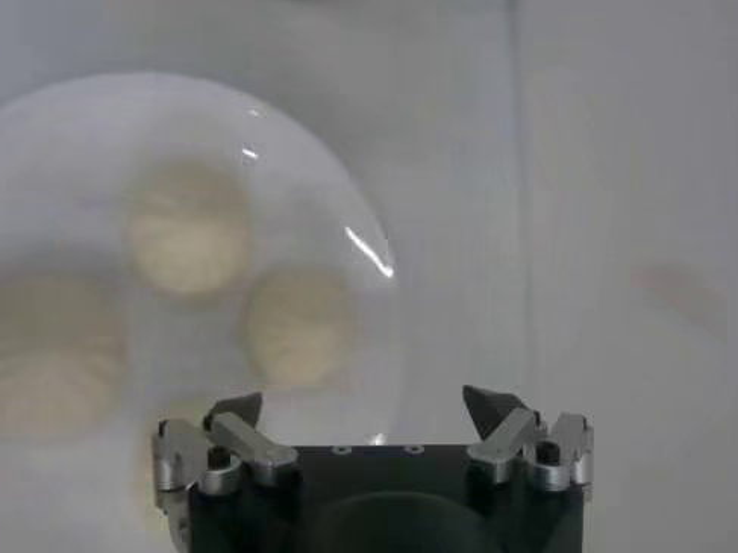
camera-to-point <562, 191> distance: 0.525m
lens-to-point <478, 473> distance: 0.158m
point <562, 191> / point <144, 394> distance: 0.438m
